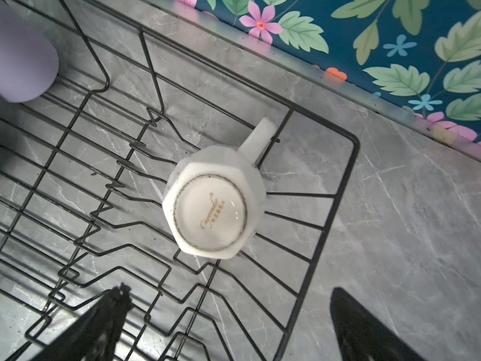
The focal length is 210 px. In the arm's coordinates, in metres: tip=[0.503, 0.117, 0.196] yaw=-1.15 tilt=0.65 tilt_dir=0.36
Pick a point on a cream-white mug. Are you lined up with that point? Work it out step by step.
Cream-white mug: at (211, 215)
Where the gripper would land, going straight down: (216, 247)
Offset right in the image: about -0.005 m
Offset up in the image: about 0.035 m
Image right, in the arm's axes = (cos(yaw), sin(yaw)) = (cos(-1.15), sin(-1.15)) = (0.408, -0.913)
Image up, in the arm's axes = (-sin(yaw), cos(yaw)) = (0.913, 0.408)
Move = offset right * image right + offset up * image up = -0.005 * (0.408, -0.913) + 0.035 * (0.913, 0.408) = (0.030, 0.019) m
New position = tip + move = (0.503, 0.117) + (0.030, 0.019) = (0.533, 0.136) m
Distance to move = sqrt(0.030^2 + 0.019^2) = 0.036 m
Lined up (within 0.02 m)? 0.036 >= 0.02, so no
